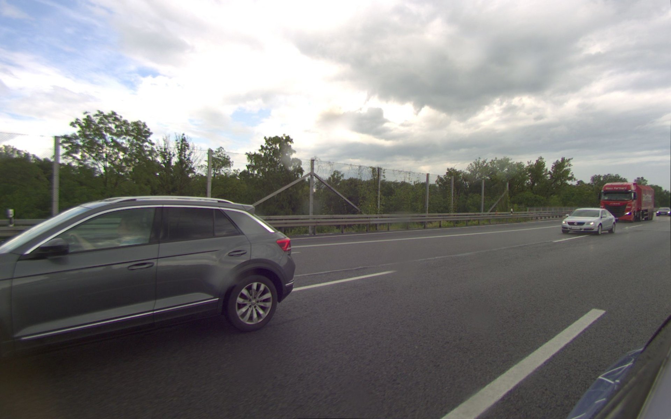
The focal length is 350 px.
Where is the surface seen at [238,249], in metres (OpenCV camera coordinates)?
(-1.06, 0.48, 3.96)

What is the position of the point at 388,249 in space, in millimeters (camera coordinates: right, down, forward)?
(1875, 1382, 11393)

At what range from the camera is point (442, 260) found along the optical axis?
910 cm

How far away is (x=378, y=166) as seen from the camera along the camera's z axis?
24.5 meters

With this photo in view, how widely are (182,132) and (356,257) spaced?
213 feet

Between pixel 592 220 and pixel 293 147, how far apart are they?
4231 centimetres

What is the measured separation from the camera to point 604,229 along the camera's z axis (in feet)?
62.1

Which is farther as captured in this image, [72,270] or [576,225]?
[576,225]

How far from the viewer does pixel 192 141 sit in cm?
6634

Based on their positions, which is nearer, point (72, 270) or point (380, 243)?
point (72, 270)

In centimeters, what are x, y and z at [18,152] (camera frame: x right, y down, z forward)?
(-6216, -1018, 6893)

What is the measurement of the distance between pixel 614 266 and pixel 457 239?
22.1 ft

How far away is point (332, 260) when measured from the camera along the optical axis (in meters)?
9.13

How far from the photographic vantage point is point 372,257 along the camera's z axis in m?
9.71

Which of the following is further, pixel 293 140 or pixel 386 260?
pixel 293 140

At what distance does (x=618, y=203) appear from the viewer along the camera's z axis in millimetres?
33641

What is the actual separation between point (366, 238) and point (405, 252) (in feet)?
15.1

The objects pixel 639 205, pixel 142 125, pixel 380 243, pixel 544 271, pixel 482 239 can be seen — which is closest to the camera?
pixel 544 271

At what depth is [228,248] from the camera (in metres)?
3.91

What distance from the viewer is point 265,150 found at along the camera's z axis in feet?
183

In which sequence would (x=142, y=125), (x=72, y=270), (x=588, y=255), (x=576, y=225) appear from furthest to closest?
(x=142, y=125), (x=576, y=225), (x=588, y=255), (x=72, y=270)

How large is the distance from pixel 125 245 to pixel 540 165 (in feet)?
287

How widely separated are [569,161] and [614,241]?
74.1m
